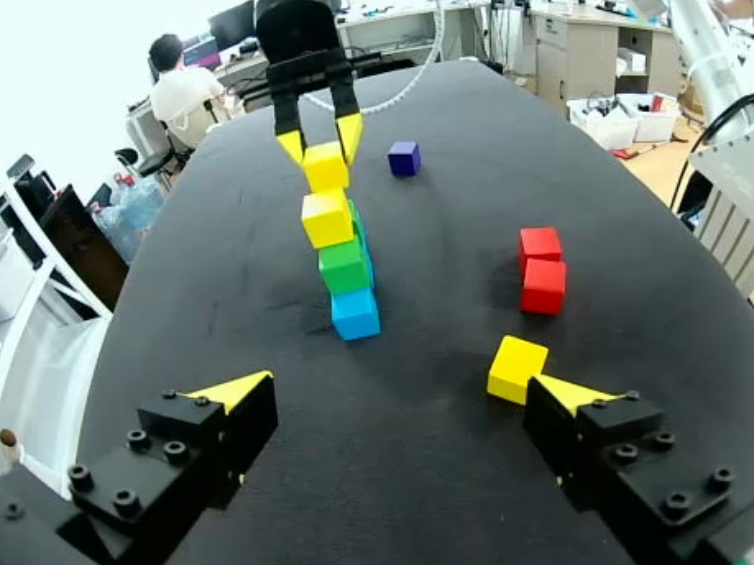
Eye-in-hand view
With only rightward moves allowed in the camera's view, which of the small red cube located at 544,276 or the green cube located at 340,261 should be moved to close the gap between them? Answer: the green cube
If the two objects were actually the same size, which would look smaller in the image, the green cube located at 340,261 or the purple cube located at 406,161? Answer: the purple cube
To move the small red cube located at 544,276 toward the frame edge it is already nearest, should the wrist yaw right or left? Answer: left
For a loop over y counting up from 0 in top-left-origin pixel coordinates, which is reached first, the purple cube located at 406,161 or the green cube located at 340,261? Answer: the purple cube
